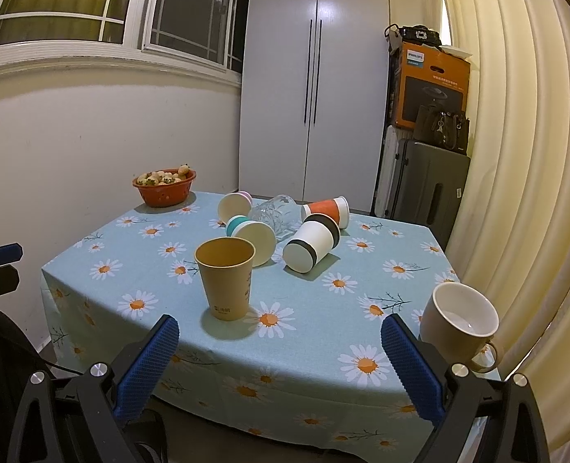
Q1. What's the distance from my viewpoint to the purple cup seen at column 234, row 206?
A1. It's roughly 52.4 cm from the lens.

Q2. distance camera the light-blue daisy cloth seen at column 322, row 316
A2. I'd say 31.3 cm.

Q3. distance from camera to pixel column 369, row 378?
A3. 22.5 cm from the camera.

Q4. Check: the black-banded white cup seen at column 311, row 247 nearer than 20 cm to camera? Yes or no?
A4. No

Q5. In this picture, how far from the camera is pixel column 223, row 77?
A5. Estimated at 137.0 cm.

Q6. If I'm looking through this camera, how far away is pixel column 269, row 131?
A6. About 170.0 cm from the camera.

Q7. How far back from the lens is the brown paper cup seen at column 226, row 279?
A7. Its depth is about 26.1 cm.

